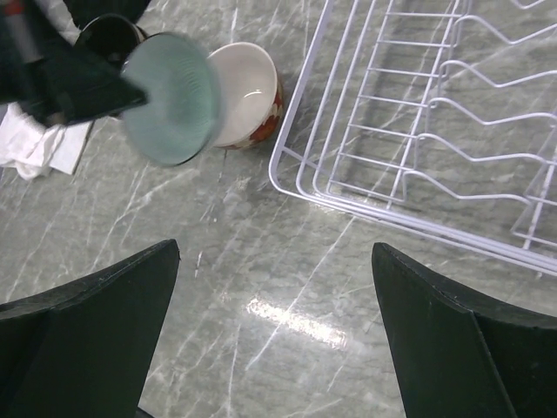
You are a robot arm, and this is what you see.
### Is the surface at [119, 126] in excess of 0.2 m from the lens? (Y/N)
Y

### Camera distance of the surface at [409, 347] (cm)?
10.5 cm

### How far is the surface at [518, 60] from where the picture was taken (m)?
0.306 m

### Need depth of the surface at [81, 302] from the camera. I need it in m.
0.083 m

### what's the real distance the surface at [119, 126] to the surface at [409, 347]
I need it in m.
0.534 m

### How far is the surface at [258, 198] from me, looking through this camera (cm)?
40.0 cm

